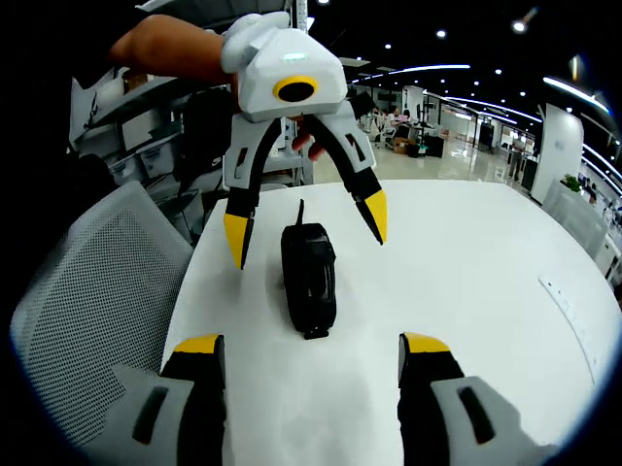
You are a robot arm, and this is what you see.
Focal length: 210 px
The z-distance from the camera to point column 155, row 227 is 9.7 in.
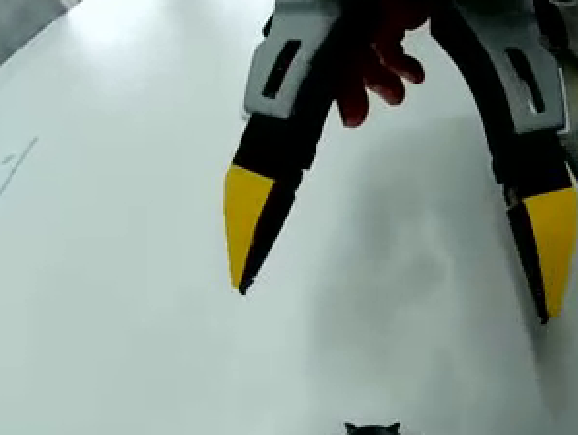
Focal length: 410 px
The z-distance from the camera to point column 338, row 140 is 12.9 in.
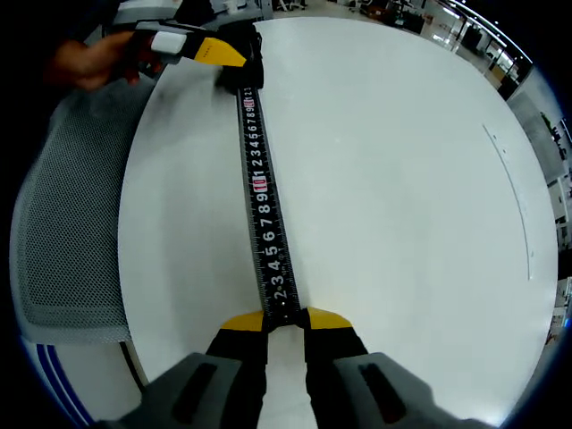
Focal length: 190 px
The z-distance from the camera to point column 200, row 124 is 6.9 in.
